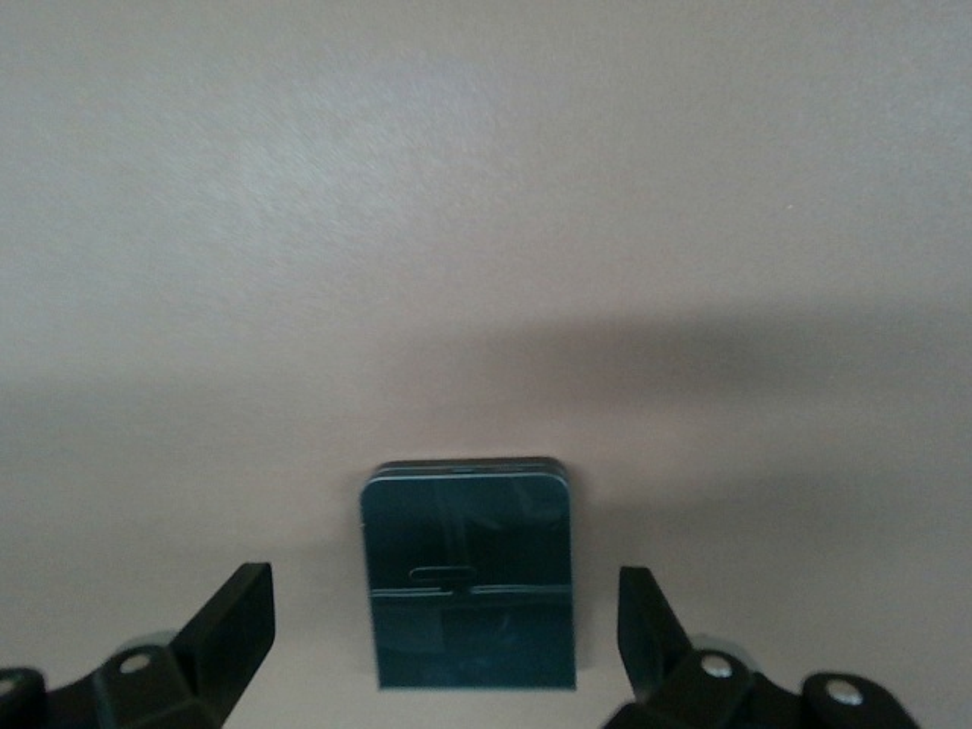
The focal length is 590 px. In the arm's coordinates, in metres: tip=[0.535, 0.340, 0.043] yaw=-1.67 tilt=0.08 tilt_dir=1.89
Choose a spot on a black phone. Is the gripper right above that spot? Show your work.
Black phone: at (467, 577)
Spot straight below the gripper: (463, 530)
Offset right in the image ~ 0.001 m
Offset up in the image ~ -0.017 m
Image right, in the arm's axes = (cos(yaw), sin(yaw)) = (cos(-1.67), sin(-1.67)) = (-0.099, -0.995)
Image up, in the arm's axes = (-sin(yaw), cos(yaw)) = (0.995, -0.099)
Move = offset right * image right + offset up * image up = 0.001 * (-0.099, -0.995) + (-0.017) * (0.995, -0.099) = (-0.017, 0.001) m
Goal = tip + move = (0.535, 0.340) + (-0.017, 0.001) = (0.518, 0.341) m
Length of the move = sqrt((-0.017)**2 + 0.001**2) = 0.017 m
Lined up (within 0.02 m)? 0.017 < 0.02, so yes
